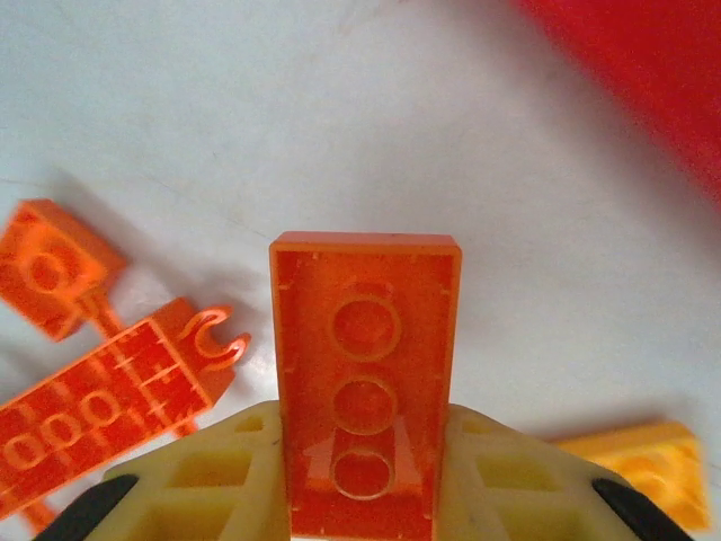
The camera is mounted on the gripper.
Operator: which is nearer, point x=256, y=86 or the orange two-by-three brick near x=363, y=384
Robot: The orange two-by-three brick near x=363, y=384.
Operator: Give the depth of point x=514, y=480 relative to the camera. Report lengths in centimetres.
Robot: 7.1 cm.
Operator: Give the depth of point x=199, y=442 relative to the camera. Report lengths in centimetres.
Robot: 7.4 cm.
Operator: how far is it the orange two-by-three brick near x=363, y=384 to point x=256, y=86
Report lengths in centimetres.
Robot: 9.0 cm.
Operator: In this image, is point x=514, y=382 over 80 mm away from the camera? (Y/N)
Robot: Y.
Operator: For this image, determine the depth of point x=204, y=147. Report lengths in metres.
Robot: 0.130 m.
